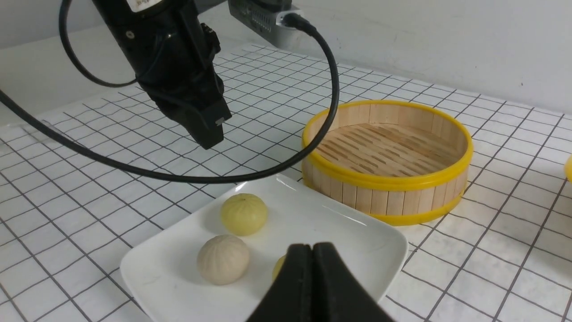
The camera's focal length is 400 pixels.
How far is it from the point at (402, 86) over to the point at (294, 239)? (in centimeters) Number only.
51.6
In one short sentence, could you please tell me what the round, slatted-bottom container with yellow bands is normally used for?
It is normally used for steaming food such as buns or dumplings.
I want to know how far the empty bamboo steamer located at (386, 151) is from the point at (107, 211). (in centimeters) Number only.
38.6
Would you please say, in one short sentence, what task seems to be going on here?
Robot grippers appear to be getting ready to move the bun-like items from the white plate into the round basket.
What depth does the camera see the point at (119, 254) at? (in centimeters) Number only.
46.3
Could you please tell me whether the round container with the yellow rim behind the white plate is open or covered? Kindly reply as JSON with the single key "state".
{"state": "open"}
